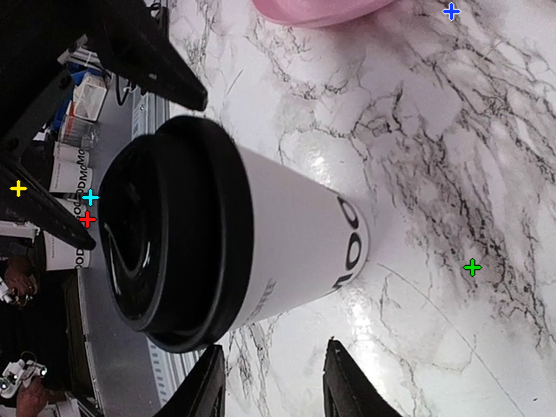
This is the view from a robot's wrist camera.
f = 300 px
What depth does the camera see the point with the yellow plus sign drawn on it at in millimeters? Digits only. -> 70
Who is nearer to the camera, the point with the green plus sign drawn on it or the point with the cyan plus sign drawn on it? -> point with the green plus sign drawn on it
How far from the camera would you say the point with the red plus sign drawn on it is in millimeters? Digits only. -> 608
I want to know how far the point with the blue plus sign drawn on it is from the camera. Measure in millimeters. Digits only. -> 137
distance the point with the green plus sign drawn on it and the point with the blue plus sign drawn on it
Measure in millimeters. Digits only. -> 154
